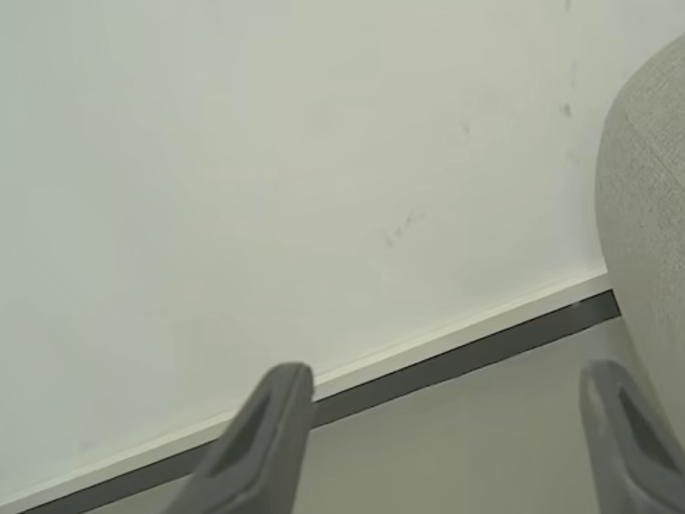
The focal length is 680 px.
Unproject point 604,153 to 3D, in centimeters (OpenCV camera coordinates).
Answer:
(18.1, -7.4, 46.2)

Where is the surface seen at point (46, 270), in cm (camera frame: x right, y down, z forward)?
(-29.6, 1.8, 75.3)

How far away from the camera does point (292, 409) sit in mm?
103

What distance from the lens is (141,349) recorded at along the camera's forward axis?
79.6cm

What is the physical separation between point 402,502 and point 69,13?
527 millimetres

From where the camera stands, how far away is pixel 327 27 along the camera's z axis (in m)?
0.605

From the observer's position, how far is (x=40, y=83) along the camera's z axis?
0.655 meters

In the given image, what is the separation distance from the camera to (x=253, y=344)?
78.0cm

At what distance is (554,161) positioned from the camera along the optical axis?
2.098 ft

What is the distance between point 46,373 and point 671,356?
70.7cm

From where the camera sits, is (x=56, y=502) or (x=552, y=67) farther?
(x=56, y=502)

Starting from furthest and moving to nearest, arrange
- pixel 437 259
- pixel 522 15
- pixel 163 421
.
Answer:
pixel 163 421
pixel 437 259
pixel 522 15

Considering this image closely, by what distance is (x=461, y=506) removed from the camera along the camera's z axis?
63.5 cm

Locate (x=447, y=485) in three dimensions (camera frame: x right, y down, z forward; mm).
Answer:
(105, 234, 665)

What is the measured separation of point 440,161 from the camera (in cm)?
65.2

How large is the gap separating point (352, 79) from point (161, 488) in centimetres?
57.0

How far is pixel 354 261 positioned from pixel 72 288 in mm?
294

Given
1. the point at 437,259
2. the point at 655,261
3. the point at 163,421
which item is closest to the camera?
the point at 655,261

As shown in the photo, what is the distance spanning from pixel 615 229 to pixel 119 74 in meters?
0.440

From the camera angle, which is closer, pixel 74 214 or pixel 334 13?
pixel 334 13

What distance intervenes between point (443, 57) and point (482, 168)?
10.6 centimetres

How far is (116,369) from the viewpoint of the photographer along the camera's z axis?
2.661ft

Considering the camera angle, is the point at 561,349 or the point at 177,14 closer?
the point at 177,14
